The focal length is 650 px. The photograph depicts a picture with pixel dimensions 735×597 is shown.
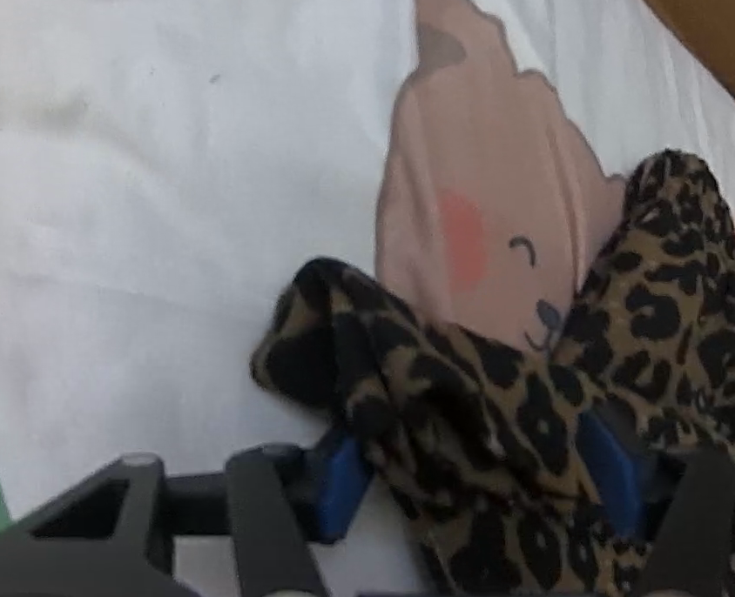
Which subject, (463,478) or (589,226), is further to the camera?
(589,226)

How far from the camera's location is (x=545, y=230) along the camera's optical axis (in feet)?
0.766

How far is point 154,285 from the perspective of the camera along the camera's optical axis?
14.5cm

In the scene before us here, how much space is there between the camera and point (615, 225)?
0.864ft

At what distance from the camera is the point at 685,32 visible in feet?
1.227

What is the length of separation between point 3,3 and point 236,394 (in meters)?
0.113

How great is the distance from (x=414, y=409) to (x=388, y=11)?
0.133 m

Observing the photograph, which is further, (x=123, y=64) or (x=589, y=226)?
(x=589, y=226)

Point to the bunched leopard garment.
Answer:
(575, 352)

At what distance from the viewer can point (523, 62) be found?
9.52 inches

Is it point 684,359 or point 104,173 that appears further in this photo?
point 684,359

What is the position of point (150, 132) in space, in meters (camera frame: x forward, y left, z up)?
(0.148, 0.054, 0.039)

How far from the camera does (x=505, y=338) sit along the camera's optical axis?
0.695ft

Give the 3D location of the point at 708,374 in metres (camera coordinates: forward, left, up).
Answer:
(0.235, -0.137, -0.032)

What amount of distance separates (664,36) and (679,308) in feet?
0.688

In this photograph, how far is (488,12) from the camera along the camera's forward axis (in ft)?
0.768

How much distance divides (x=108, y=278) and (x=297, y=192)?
55mm

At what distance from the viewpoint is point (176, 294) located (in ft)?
0.486

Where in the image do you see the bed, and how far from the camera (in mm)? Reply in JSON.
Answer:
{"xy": [96, 2], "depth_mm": 142}
